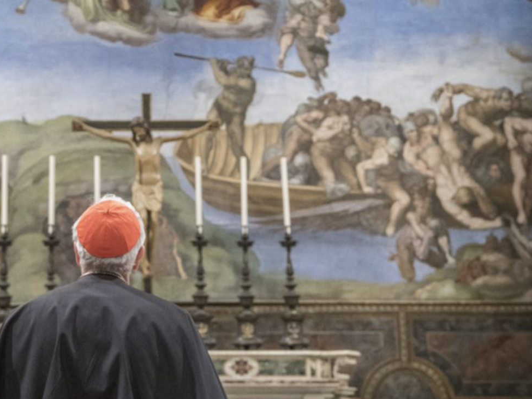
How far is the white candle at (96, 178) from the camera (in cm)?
746.5
